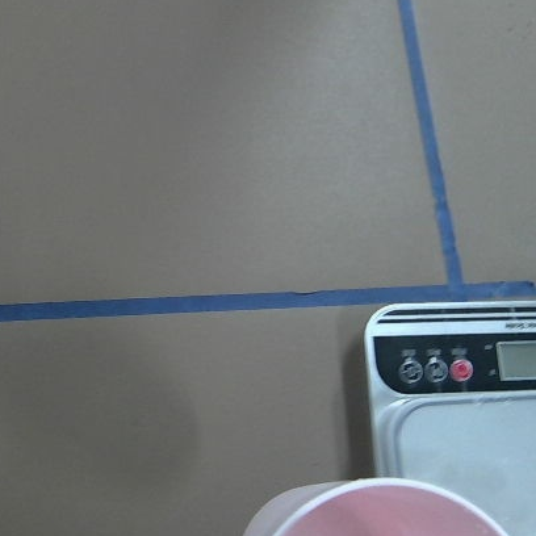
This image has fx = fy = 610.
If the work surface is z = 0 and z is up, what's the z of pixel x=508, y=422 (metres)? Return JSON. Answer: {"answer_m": 0.03}
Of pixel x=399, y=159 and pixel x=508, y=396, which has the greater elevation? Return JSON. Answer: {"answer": "pixel x=508, y=396"}
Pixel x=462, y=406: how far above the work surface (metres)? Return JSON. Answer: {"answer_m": 0.04}
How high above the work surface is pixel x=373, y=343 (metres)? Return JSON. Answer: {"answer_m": 0.02}
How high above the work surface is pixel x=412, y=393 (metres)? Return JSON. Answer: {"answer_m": 0.02}
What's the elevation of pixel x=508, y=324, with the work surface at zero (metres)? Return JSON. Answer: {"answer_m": 0.02}
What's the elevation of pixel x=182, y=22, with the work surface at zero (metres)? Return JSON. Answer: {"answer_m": 0.00}
